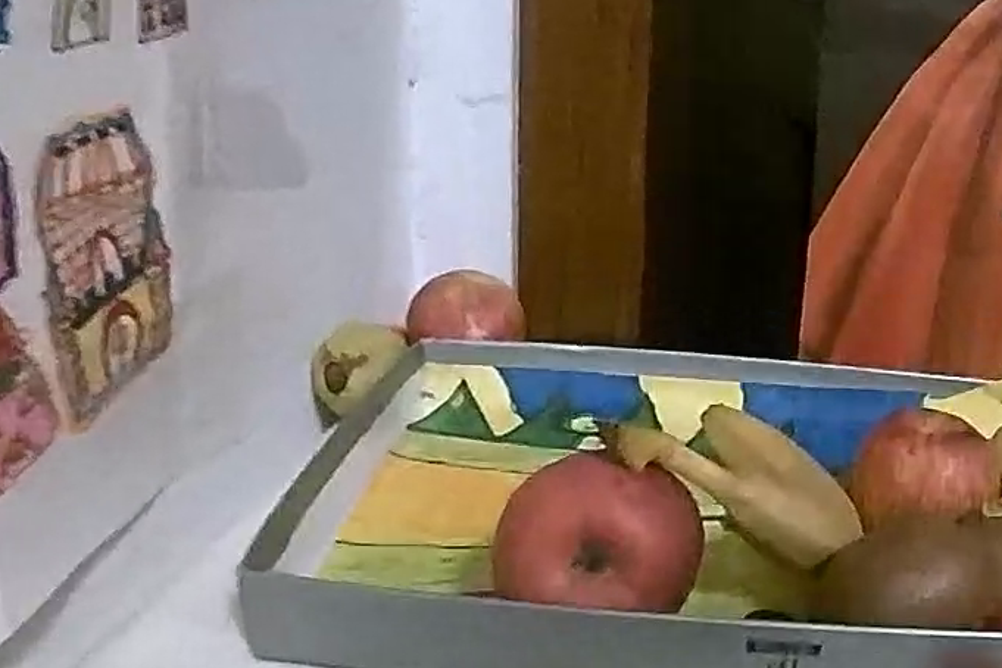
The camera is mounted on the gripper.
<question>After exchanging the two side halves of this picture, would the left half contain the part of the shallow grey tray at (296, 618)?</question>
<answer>No</answer>
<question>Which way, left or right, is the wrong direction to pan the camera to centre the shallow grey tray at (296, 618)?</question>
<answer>Right</answer>
